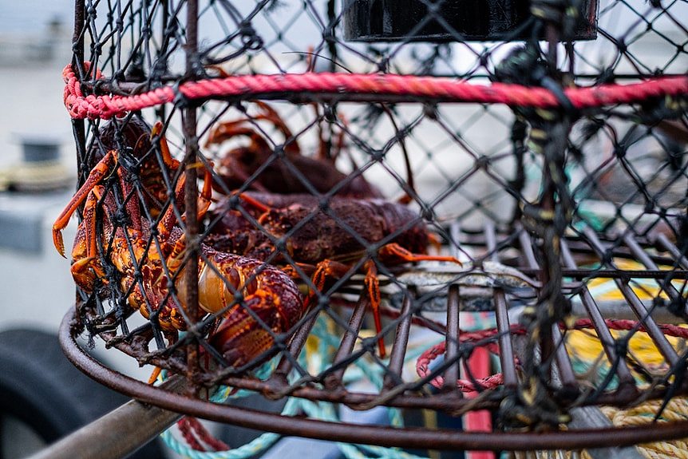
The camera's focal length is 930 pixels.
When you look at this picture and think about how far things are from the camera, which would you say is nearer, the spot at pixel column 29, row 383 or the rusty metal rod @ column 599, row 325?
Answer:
rusty metal rod @ column 599, row 325
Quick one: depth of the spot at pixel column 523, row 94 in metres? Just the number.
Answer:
0.683
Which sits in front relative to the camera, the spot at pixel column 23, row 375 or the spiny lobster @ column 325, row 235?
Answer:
spiny lobster @ column 325, row 235
